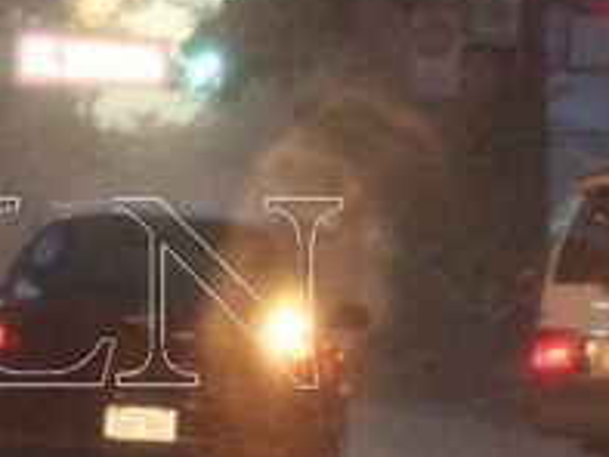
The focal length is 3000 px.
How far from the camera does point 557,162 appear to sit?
38.4 m

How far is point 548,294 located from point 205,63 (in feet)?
61.8

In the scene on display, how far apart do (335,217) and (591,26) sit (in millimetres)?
5990

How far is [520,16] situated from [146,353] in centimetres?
1941

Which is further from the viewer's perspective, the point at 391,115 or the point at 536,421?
the point at 391,115

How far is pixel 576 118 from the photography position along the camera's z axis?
38.7 meters

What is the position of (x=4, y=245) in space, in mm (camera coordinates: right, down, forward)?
(-7145, 402, 71341)

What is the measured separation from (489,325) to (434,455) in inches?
414

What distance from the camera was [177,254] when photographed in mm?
17596

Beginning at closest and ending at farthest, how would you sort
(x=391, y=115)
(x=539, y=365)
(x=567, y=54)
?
(x=539, y=365) < (x=567, y=54) < (x=391, y=115)

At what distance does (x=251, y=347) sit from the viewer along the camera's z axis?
56.6 ft

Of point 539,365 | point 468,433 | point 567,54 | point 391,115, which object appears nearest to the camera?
point 539,365

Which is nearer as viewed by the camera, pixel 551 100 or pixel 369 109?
pixel 551 100

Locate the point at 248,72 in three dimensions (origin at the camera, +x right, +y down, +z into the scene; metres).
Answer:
(-0.77, -2.15, 41.42)

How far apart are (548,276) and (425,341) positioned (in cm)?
1468

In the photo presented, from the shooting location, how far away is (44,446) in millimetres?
16953

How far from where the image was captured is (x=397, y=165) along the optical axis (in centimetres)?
4274

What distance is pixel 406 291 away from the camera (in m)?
39.7

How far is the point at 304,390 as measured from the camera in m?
17.4

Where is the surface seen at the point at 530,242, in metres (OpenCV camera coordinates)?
(2.80, 0.17, 37.54)

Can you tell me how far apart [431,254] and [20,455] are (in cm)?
2301

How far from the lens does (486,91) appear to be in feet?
131

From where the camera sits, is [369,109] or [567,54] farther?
[369,109]
